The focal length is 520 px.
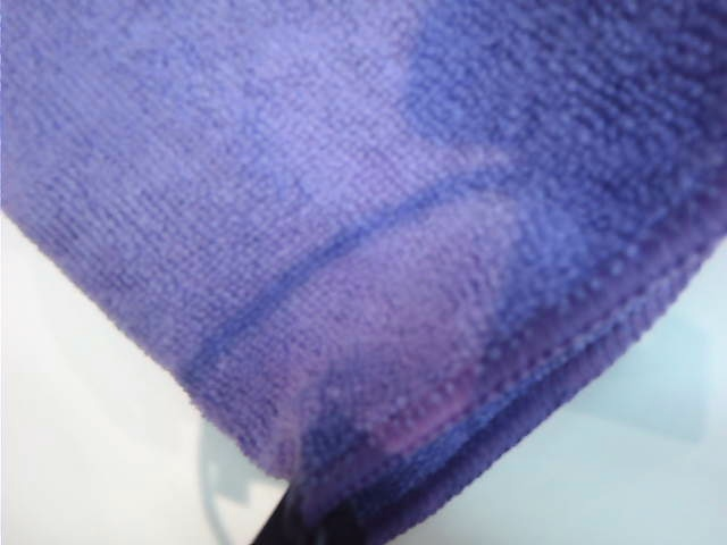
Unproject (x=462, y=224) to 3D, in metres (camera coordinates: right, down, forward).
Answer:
(0.017, -0.009, 0.096)

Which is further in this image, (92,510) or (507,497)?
(92,510)

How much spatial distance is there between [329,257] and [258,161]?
0.97 inches

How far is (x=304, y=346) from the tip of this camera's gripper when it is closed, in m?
0.024

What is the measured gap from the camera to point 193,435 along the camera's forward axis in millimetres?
134

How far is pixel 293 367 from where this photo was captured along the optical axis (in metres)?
0.105

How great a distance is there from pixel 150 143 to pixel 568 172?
84 mm

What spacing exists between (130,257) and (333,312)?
1.86 inches

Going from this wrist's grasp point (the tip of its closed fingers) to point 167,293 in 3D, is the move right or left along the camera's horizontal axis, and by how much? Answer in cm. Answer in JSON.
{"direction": "left", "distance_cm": 3.5}

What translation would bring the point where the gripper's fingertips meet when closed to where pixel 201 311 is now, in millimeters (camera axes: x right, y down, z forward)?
(-27, -28, 14)

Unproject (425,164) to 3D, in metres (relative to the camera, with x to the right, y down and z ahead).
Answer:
(0.011, -0.020, 0.099)

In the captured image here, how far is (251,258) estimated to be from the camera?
0.350 feet

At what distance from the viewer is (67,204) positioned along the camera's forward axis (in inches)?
4.51

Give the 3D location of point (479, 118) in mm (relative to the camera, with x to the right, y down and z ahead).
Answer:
(20, -28, 95)

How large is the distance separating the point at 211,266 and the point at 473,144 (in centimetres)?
5.8

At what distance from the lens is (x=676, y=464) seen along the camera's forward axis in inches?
3.81

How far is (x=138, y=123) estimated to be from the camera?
0.110 metres

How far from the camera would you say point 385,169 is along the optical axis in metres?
0.100

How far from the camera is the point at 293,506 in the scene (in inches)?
3.25

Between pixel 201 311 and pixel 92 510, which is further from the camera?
pixel 92 510

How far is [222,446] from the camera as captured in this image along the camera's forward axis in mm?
131

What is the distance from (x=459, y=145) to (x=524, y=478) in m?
0.069

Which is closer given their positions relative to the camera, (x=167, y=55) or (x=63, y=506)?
(x=167, y=55)

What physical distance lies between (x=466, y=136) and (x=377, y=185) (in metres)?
0.019

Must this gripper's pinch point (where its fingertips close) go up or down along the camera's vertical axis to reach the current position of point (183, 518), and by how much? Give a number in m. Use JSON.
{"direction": "down", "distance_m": 0.030}
